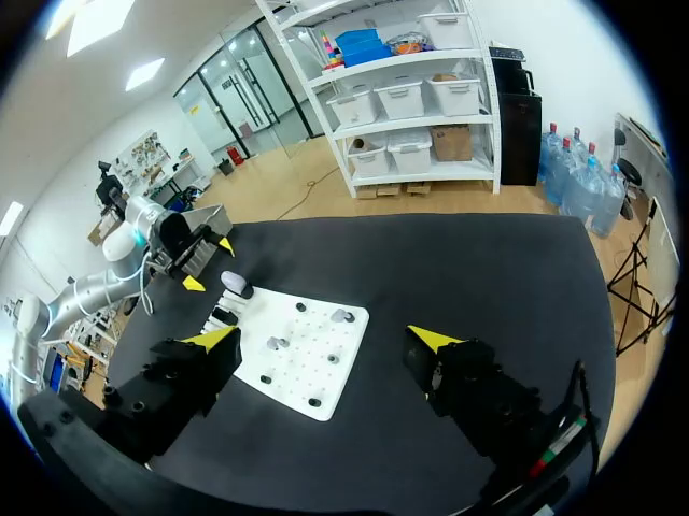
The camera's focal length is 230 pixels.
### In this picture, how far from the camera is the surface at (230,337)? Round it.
0.1 meters.

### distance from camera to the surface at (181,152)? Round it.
3.6 meters.

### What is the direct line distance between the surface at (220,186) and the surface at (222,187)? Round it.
0.2 meters.

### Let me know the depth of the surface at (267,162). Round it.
3.4 meters.

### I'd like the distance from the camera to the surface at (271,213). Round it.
2.2 meters.

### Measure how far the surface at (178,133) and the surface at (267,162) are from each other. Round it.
2.4 meters.

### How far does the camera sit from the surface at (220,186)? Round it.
3.7 meters.

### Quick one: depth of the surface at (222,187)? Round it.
3.6 meters.

